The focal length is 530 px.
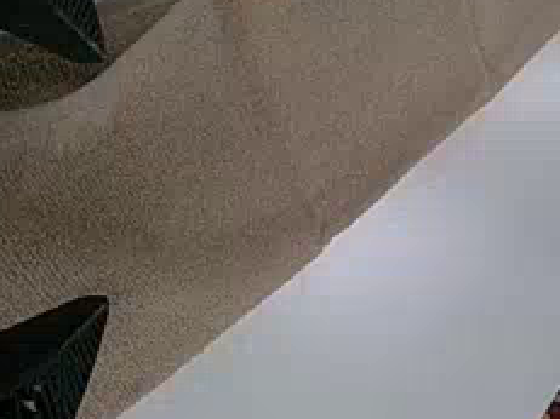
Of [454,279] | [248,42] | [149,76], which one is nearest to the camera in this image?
[149,76]

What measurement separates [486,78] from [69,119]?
30.2 centimetres

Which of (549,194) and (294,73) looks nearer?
(294,73)

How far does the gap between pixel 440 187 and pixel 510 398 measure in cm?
28.1

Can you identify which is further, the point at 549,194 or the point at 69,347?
the point at 549,194

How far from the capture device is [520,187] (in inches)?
18.82

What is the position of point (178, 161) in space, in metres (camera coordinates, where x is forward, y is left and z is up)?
(0.243, 0.046, 0.022)

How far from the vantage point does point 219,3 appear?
244 mm

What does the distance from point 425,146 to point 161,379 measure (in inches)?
8.58

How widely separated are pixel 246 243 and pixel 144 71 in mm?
98

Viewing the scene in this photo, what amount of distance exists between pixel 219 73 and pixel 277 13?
48 millimetres

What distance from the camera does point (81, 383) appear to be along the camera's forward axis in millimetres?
167

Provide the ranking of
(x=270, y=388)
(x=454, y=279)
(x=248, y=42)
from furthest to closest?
(x=454, y=279) > (x=270, y=388) > (x=248, y=42)

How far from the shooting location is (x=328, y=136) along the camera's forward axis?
296 mm

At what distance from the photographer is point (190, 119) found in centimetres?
24.4

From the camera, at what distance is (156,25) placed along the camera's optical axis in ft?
0.73

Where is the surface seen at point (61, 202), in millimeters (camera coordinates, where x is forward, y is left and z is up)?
(215, 87, 3)

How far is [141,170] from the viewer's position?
0.23 m

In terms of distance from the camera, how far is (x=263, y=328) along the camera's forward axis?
30.7 cm

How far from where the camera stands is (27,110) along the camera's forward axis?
195mm

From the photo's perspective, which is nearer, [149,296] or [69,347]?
[69,347]

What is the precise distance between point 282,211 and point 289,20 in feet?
0.33

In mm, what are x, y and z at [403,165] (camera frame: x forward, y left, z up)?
(339, -81, 29)
